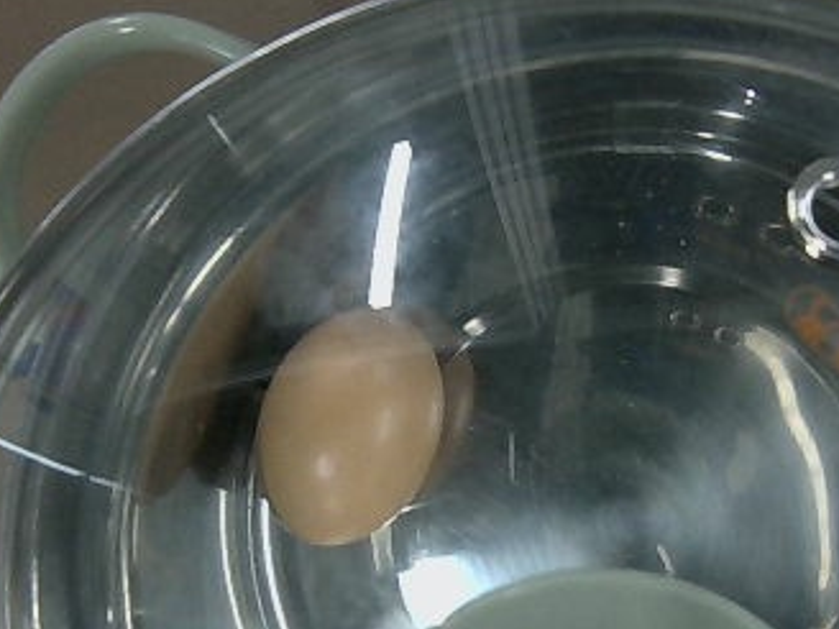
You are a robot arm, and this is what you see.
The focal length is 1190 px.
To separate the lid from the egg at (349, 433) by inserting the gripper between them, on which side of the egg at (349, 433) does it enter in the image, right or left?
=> right
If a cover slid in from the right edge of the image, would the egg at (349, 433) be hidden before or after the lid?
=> after
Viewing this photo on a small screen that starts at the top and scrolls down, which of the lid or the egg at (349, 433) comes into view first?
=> the lid
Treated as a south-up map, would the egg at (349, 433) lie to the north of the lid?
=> yes
